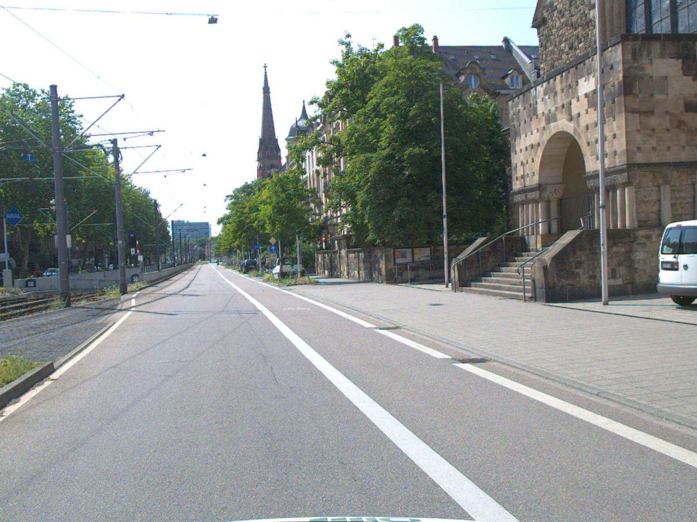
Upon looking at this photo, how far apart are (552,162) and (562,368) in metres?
16.2

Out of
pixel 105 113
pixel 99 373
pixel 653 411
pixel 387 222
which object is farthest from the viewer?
pixel 387 222

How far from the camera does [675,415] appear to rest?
6.83m

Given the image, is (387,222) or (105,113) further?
(387,222)

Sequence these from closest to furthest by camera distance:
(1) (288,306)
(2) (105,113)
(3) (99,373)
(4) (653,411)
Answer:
(4) (653,411) < (3) (99,373) < (1) (288,306) < (2) (105,113)

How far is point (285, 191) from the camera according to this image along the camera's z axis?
40.4m

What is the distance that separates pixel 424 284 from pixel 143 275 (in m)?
24.1

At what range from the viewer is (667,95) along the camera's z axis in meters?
19.7

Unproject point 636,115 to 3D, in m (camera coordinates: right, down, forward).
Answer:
(7.91, -3.80, 19.52)

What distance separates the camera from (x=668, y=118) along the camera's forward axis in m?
19.7

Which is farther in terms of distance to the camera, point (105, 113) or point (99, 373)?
point (105, 113)

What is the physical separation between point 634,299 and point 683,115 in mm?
5565

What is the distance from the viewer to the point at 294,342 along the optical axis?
1312cm

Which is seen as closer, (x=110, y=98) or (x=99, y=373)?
(x=99, y=373)

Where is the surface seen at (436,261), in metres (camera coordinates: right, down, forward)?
(3.95, 0.02, 31.61)

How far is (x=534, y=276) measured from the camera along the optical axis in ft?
64.8

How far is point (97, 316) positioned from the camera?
64.0 feet

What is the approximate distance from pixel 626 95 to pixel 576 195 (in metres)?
5.12

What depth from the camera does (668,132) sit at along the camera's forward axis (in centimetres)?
1976

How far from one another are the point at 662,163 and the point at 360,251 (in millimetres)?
21505

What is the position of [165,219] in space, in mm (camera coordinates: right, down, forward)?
(-17055, -3693, 64989)

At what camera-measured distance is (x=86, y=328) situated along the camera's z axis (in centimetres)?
1573

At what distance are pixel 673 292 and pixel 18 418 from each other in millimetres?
13524
